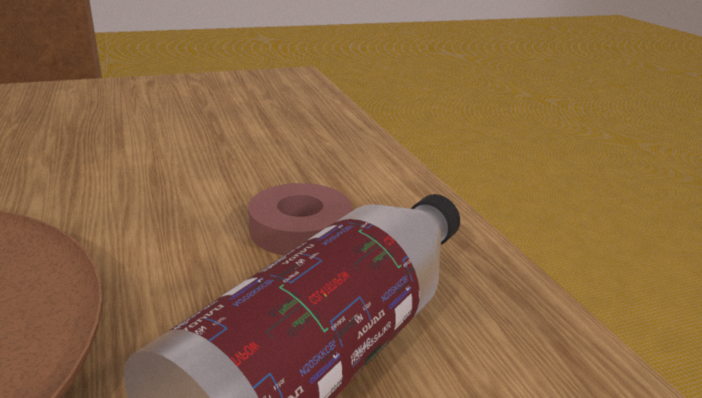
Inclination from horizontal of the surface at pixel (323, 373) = 74°
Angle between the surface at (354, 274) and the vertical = 59°
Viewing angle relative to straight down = 63°
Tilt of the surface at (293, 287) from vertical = 81°
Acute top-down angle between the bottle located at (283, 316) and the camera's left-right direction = 55°
